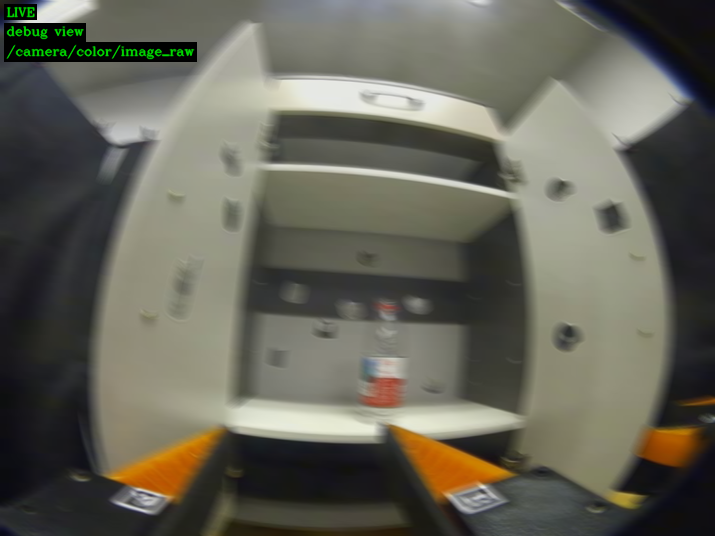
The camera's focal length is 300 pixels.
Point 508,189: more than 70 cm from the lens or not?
nope

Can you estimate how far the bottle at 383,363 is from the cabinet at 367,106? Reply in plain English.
Measured point to point, the cabinet at 367,106 and the bottle at 383,363 are 54.6 cm apart.

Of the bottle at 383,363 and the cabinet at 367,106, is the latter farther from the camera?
yep

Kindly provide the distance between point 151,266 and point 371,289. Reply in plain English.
The distance of point 151,266 from point 371,289 is about 56.6 cm.

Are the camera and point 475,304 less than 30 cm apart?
nope

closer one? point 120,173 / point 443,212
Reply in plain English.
For point 120,173 versus point 443,212, closer to the camera is point 443,212.

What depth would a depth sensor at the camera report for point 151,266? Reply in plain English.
Point 151,266 sits 15.5 cm from the camera.

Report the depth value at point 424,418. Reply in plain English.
The distance from the camera to point 424,418 comes out to 45.5 cm.

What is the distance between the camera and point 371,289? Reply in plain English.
Point 371,289 lies at roughly 69.5 cm from the camera.

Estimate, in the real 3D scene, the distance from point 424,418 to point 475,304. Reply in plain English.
The 3D distance between point 424,418 and point 475,304 comes to 32.9 cm.

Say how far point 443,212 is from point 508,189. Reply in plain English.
Point 443,212 and point 508,189 sit about 15.5 cm from each other.

